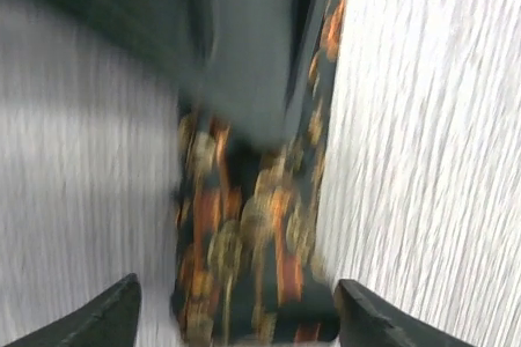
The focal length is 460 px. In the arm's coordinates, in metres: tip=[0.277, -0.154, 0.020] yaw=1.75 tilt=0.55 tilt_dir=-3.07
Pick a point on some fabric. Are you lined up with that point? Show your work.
Fabric: at (252, 282)
Going straight down, the gripper lands at: (242, 285)
Error right in the picture ≈ 0.002 m
Error up in the picture ≈ 0.010 m
Picture right, in the arm's axes = (cos(yaw), sin(yaw)) = (cos(1.75), sin(1.75)) = (-0.178, 0.984)
Picture up, in the arm's axes = (-sin(yaw), cos(yaw)) = (-0.984, -0.178)
Move = error right × picture right + error up × picture up = 0.002 × (-0.178, 0.984) + 0.010 × (-0.984, -0.178) = (-0.010, 0.000) m
Goal = tip + move = (0.277, -0.154) + (-0.010, 0.000) = (0.267, -0.154) m
Length of the move = √((-0.010)² + 0.000²) = 0.010 m
Lined up (within 0.02 m)? 0.010 < 0.02, so yes
